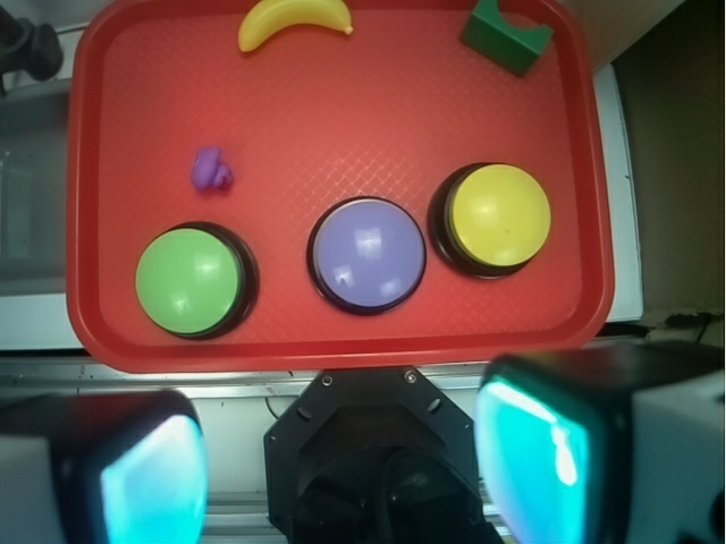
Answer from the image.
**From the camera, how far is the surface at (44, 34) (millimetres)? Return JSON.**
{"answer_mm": 273}

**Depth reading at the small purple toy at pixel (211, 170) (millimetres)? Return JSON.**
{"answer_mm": 255}

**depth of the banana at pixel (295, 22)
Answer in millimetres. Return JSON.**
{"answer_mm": 276}

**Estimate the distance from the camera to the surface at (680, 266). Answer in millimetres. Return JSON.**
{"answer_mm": 256}

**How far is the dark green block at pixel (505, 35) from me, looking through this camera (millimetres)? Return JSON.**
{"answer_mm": 266}

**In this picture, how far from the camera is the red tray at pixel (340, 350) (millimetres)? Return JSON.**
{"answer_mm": 269}

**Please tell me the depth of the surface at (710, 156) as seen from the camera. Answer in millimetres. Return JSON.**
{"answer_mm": 223}

